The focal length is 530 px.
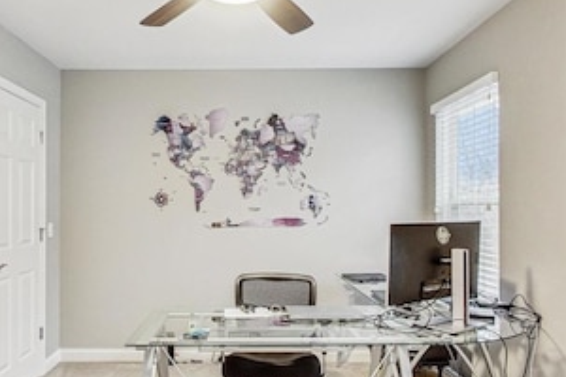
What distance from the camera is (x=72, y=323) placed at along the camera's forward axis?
14.1 ft

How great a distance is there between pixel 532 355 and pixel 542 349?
0.27 feet

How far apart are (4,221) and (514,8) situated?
11.0 feet

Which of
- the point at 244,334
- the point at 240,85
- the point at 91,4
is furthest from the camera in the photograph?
the point at 240,85

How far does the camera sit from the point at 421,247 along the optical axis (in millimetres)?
2598

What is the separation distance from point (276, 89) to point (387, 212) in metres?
1.40

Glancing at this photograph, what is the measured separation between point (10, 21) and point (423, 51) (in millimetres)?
2899

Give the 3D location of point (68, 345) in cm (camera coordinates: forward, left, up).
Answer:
(427, 183, -134)

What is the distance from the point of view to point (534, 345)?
2779 millimetres

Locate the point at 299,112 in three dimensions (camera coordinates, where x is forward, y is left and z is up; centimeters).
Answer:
(450, -12, 63)

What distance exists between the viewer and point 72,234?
432 cm

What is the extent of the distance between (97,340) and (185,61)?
2432mm

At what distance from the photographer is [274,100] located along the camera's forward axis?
4.48 metres

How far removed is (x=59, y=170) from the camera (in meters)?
4.30

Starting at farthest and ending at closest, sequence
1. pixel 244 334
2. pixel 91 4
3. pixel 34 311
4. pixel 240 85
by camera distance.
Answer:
pixel 240 85
pixel 34 311
pixel 91 4
pixel 244 334

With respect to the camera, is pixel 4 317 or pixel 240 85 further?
pixel 240 85

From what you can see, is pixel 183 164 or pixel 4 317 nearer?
pixel 4 317

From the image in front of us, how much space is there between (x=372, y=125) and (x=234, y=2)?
100 inches

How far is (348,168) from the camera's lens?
453 centimetres

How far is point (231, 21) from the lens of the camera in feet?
10.9

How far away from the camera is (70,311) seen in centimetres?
429

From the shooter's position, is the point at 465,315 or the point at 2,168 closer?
the point at 465,315

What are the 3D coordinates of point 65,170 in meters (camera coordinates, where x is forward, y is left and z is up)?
(4.33, 1.85, 0.15)
